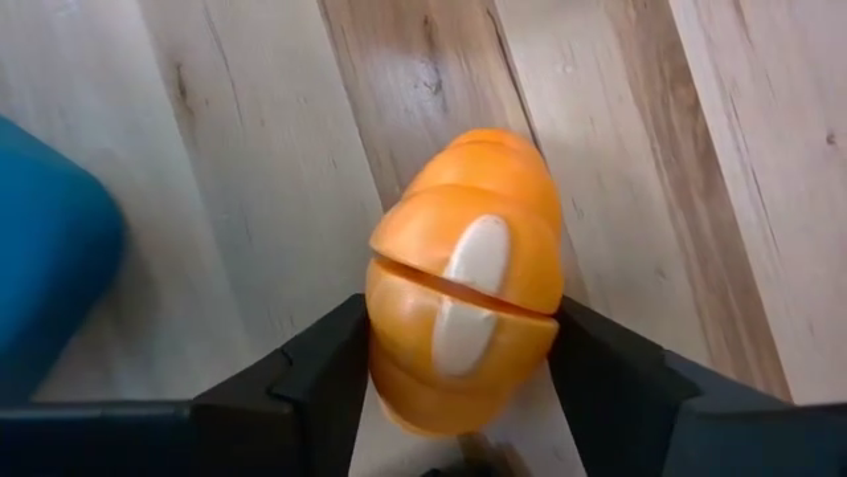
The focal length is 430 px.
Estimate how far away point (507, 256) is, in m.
0.08
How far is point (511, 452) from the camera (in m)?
0.11
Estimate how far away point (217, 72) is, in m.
0.11
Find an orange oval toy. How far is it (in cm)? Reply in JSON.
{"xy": [466, 280], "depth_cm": 7.5}
